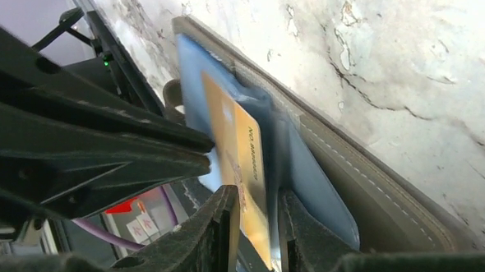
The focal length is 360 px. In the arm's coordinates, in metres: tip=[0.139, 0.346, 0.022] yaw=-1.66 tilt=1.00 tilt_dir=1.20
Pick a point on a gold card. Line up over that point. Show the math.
Gold card: at (235, 126)
Spot straight below the gripper: (263, 190)
Gap right in the image ≈ -0.021 m
Gap up in the image ≈ 0.021 m
Image right, in the arm's axes = (cos(yaw), sin(yaw)) = (cos(-1.66), sin(-1.66)) = (-0.089, -0.996)
Image up, in the arm's axes = (-sin(yaw), cos(yaw)) = (0.996, -0.089)
Move = gap right × image right + gap up × image up = -0.021 × (-0.089, -0.996) + 0.021 × (0.996, -0.089) = (0.023, 0.019) m
Target = tip + move = (0.139, 0.346) + (0.023, 0.019) = (0.162, 0.365) m
Distance to move = √(0.023² + 0.019²) = 0.030 m
Lined up already (within 0.02 m)? 0.030 ≥ 0.02, so no
